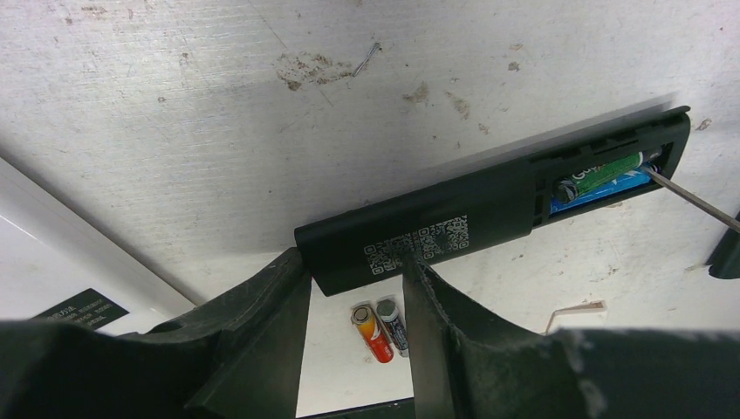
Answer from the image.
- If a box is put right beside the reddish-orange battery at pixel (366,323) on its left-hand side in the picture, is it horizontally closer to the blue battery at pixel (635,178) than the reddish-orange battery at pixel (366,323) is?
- no
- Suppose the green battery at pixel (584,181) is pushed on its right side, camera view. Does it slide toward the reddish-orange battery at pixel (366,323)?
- yes
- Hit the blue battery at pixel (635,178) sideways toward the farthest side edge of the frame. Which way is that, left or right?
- left
